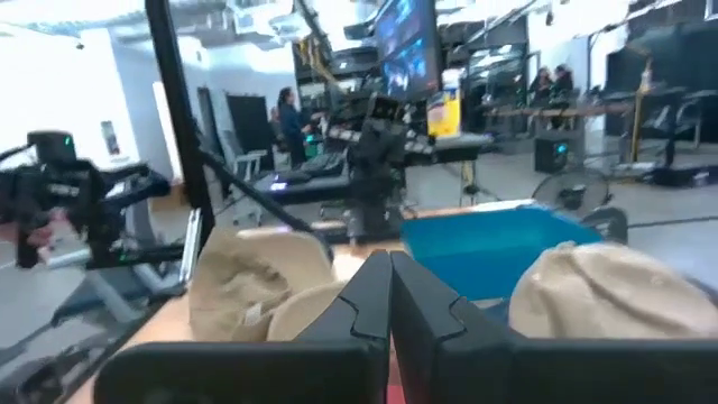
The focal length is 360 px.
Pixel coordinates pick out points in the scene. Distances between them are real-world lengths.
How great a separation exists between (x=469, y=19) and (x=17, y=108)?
5912mm

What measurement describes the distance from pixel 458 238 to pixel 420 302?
618mm

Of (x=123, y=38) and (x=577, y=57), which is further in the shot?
(x=577, y=57)

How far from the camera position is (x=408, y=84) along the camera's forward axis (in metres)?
1.275

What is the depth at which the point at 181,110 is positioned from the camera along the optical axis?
28.06 inches

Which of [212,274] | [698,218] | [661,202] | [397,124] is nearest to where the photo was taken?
[212,274]

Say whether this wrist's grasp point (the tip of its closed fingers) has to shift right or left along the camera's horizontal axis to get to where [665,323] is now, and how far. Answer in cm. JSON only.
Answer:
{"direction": "right", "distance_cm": 22.9}

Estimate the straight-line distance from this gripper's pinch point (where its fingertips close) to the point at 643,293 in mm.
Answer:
322

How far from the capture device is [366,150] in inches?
23.02

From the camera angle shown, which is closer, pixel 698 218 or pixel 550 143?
pixel 698 218

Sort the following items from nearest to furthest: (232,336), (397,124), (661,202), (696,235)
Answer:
(232,336) → (397,124) → (696,235) → (661,202)

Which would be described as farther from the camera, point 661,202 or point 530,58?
point 530,58

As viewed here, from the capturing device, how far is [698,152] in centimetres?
488.6

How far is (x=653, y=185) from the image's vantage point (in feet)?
13.603

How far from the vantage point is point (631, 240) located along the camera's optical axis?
2.769 m

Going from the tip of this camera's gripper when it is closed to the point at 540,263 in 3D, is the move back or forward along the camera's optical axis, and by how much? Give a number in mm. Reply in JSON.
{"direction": "forward", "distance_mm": 237}

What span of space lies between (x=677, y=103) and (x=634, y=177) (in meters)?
1.031

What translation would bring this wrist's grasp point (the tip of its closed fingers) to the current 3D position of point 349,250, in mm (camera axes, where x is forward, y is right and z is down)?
(630, -25, 75)

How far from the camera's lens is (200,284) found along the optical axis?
54.0 centimetres

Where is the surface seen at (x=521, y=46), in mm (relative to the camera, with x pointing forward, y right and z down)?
(5681, 2590, -2491)

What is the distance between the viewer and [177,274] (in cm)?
70.8

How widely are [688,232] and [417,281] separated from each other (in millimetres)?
3708

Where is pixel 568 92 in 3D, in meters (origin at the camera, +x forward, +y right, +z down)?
(5.404, 3.173, -1.682)

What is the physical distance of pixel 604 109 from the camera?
5.026 meters

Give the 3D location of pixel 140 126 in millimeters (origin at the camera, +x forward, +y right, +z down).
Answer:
(4764, -2850, -1037)

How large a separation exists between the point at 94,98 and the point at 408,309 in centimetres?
547.3

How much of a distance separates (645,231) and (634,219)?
36.8 cm
